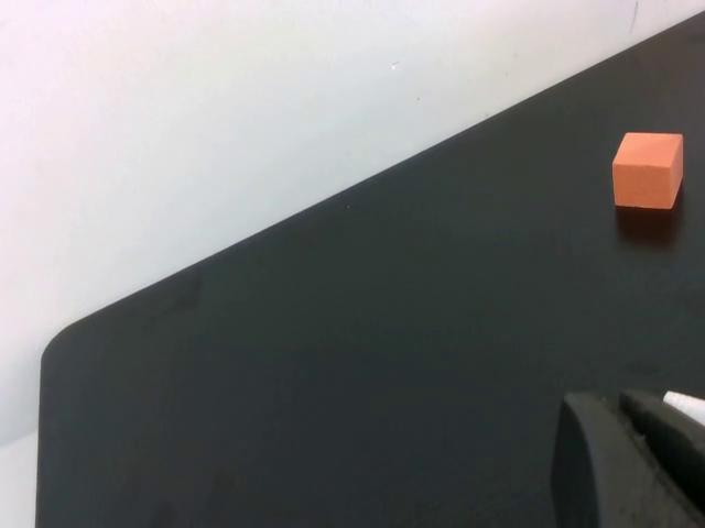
**point x=629, y=29 vs point x=574, y=289, which is further away
Answer in a sentence.**
Point x=629, y=29 is further.

**In this image, is point x=4, y=146 over 0.2 metres away from the camera?**
Yes.

**Report the depth value at point x=9, y=161. [m] Answer in a sentence.**
It's 0.493 metres away.

**i need the depth for point x=2, y=465
[m] Answer in a sentence.**
I'd estimate 0.537 metres.

**Range to point x=163, y=230 (m)? Tell me briefly.**
Close to 0.567 metres.

**How far away from the viewer does point x=527, y=198 sit (m)? Answer in a sentence.**
It's about 0.523 metres away.

**What's the length of the vector from point x=163, y=230 to point x=527, y=198 (m)? Answer in a sentence.**
I'd say 0.299 metres.

